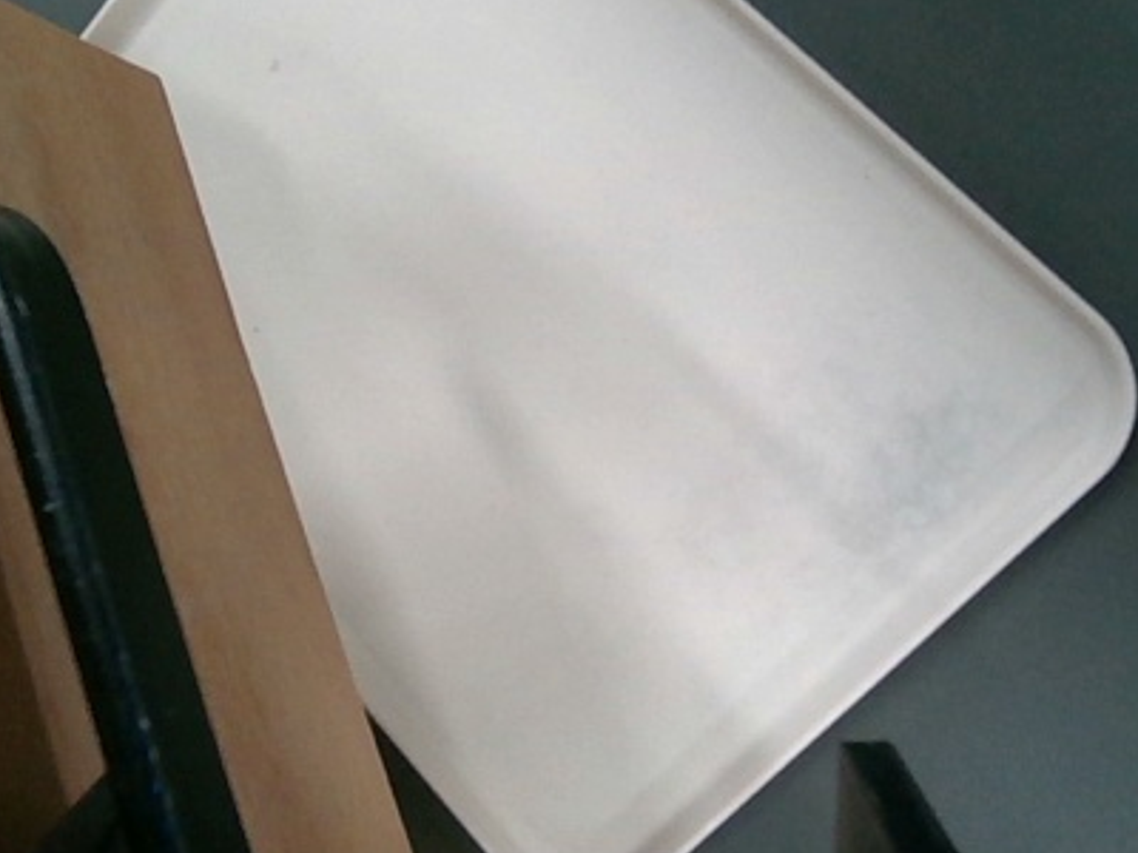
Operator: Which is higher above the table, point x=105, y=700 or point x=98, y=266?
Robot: point x=105, y=700
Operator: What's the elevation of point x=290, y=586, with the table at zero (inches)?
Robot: about 6.7 inches
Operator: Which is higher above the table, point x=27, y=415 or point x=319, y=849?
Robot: point x=27, y=415
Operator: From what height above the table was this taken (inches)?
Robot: about 14.4 inches
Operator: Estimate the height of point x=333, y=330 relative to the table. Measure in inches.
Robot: about 0.0 inches
